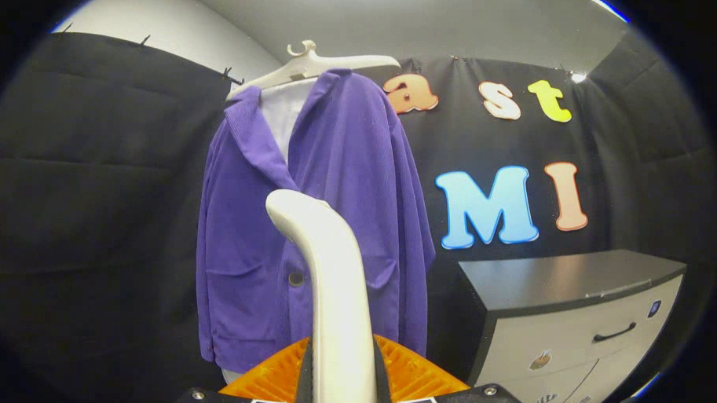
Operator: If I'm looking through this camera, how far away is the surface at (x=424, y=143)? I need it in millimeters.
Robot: 945 millimeters.
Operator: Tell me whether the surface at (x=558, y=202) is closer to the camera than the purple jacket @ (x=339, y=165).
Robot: No.
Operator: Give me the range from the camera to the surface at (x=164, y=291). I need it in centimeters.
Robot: 67.3 centimeters.
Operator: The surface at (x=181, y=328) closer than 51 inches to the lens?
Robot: Yes.
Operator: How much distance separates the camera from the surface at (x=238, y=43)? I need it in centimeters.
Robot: 188.5 centimeters.
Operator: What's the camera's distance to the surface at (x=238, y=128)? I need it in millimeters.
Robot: 370 millimeters.
